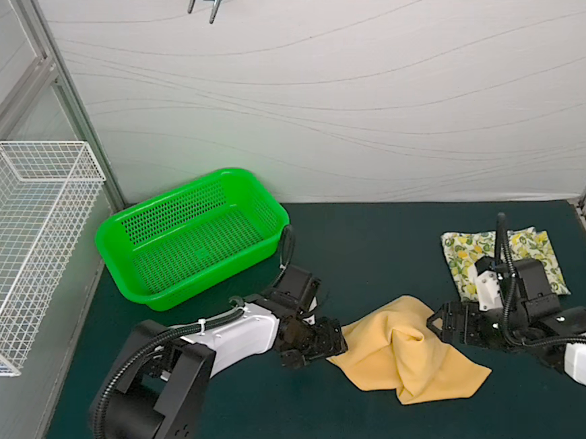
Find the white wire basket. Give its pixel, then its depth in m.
(0, 226), 0.765 m
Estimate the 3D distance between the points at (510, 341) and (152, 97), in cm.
84.9
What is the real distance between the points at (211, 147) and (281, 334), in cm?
58.3
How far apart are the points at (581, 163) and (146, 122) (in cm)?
101.8
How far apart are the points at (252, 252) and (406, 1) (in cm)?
55.8
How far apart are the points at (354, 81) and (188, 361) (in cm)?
70.9
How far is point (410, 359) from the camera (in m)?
0.85
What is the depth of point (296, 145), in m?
1.13
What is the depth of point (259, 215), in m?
1.17
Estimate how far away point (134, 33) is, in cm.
93.2
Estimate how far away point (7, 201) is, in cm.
80.0
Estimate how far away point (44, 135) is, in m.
0.96
